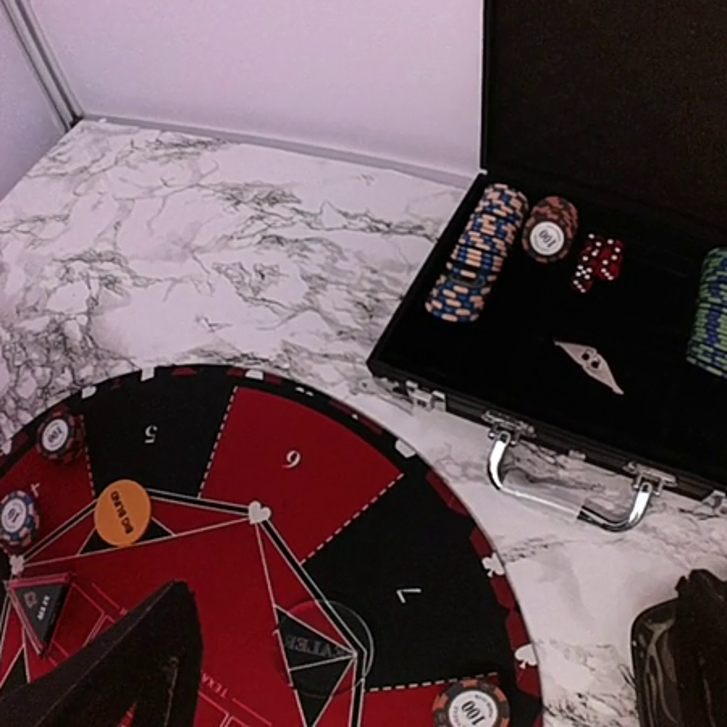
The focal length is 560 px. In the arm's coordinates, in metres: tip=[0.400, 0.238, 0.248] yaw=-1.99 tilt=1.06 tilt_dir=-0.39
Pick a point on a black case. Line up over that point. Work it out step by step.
Black case: at (706, 109)
Where the gripper would land: (453, 655)
Error right in the picture: about 0.187 m
Error up in the picture: about 0.305 m
Picture right, in the arm's axes = (cos(yaw), sin(yaw)) = (cos(-1.99), sin(-1.99)) = (-0.407, -0.913)
Picture up, in the arm's axes = (-sin(yaw), cos(yaw)) = (0.913, -0.407)
Move = error right * picture right + error up * picture up = 0.187 * (-0.407, -0.913) + 0.305 * (0.913, -0.407) = (0.202, -0.295) m
Target = tip + move = (0.400, 0.238) + (0.202, -0.295) = (0.602, -0.057) m
Length of the move = sqrt(0.202^2 + (-0.295)^2) = 0.358 m
Lined up already (within 0.02 m)? 0.358 >= 0.02, so no
